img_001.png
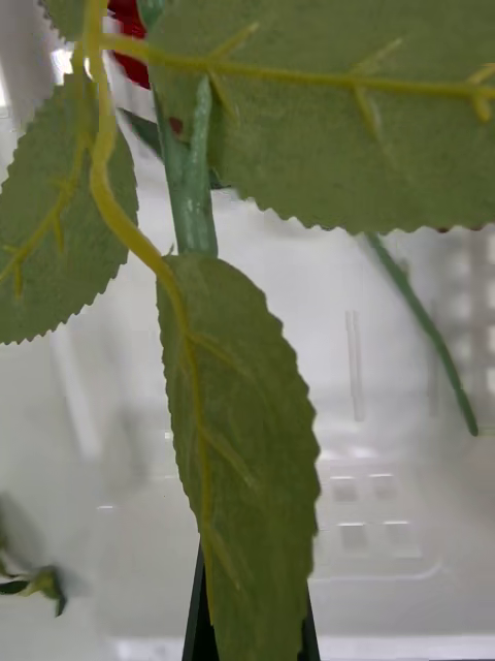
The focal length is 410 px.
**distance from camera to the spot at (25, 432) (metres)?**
0.303 m.

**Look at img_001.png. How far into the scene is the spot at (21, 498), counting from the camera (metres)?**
0.321 m.

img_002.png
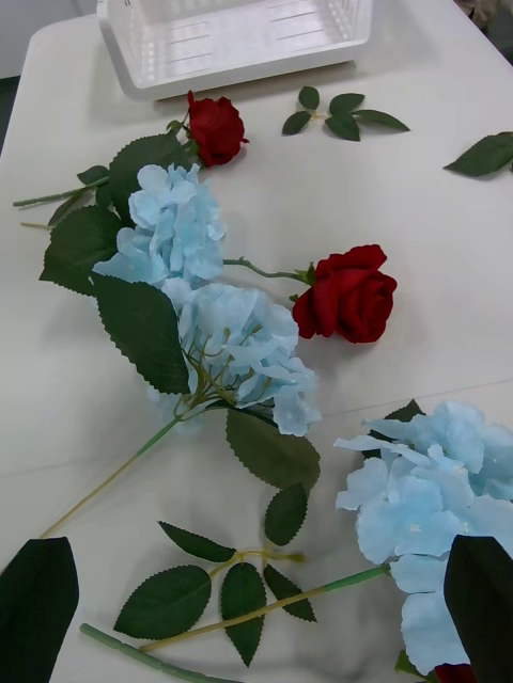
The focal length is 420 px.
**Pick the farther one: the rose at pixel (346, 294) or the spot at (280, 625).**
The rose at pixel (346, 294).

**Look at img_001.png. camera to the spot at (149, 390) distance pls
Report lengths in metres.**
0.278 m.

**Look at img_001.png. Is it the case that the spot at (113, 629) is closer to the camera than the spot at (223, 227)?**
Nope.

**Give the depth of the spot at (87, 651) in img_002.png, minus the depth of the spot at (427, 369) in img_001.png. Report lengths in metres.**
0.048 m.

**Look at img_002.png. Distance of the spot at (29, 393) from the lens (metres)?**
0.401 m.

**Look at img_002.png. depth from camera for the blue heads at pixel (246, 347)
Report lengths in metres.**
0.301 m.

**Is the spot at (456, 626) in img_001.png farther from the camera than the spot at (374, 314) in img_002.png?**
Nope.

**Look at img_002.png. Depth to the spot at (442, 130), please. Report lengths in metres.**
0.509 m.

